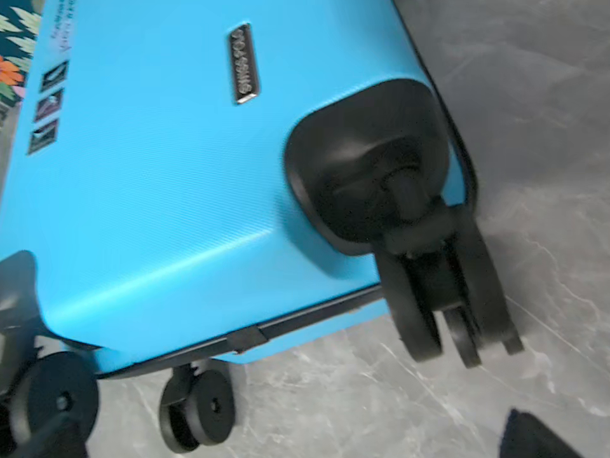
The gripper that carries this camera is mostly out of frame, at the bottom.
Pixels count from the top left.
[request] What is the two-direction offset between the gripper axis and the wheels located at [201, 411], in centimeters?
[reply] 7.1 centimetres to the left; 22.9 centimetres down
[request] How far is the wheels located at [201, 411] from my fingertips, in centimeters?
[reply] 30.1 centimetres
